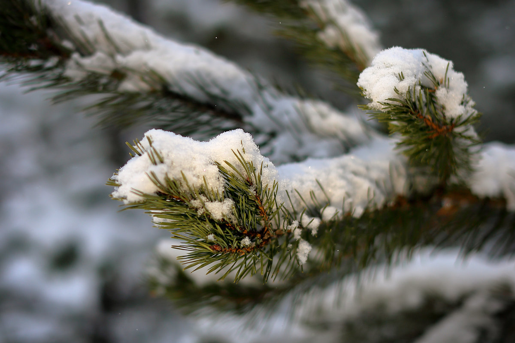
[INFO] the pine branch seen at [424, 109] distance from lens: 23 centimeters.
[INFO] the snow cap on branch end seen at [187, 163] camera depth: 18 centimeters.
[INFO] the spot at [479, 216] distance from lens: 33 centimeters.
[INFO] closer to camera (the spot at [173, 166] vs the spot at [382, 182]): The spot at [173, 166].
